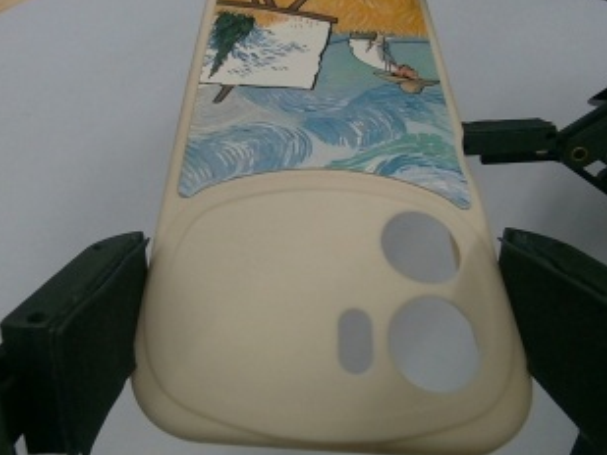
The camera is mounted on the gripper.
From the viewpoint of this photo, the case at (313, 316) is 82 millimetres away.
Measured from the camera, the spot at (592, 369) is 70 millimetres away.
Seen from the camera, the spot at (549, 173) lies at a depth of 305 millimetres.
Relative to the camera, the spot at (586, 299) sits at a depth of 69 millimetres.
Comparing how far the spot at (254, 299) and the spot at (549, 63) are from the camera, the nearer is the spot at (254, 299).
